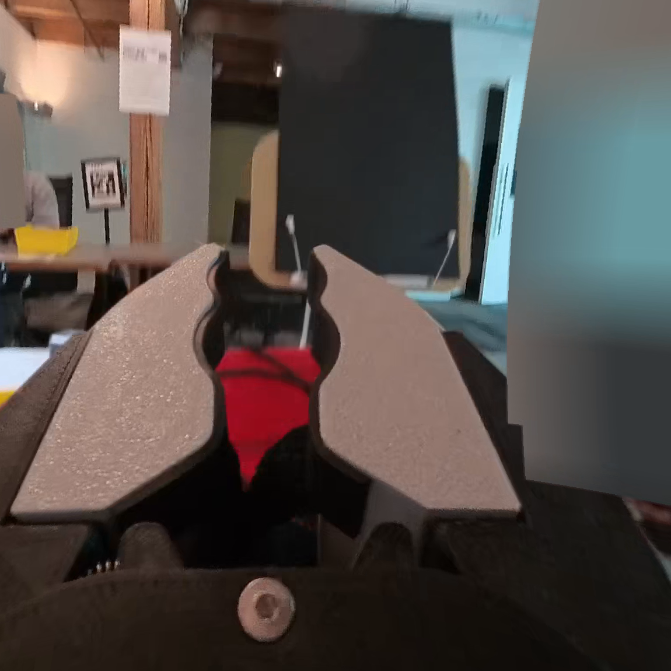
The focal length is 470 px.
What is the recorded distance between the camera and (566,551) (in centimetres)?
6.6

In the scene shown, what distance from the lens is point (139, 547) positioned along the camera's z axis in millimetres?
58

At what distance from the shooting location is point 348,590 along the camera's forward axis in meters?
0.055

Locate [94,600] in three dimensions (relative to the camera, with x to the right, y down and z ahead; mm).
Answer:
(-26, 28, 50)

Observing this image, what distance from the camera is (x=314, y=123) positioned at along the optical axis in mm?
687

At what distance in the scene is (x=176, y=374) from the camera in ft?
0.269

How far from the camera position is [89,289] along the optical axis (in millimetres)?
2556

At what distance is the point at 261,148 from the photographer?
0.666 m

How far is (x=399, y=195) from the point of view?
2.366 ft

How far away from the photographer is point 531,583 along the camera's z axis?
0.204ft
